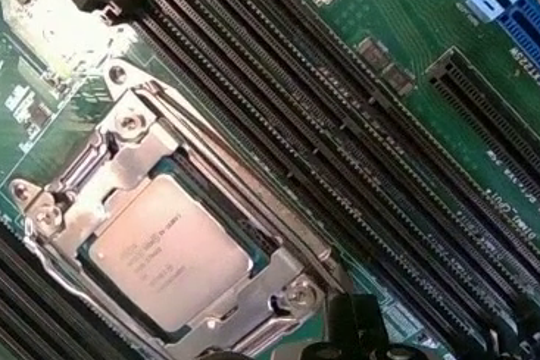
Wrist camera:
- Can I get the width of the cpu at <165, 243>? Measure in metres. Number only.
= 0.044
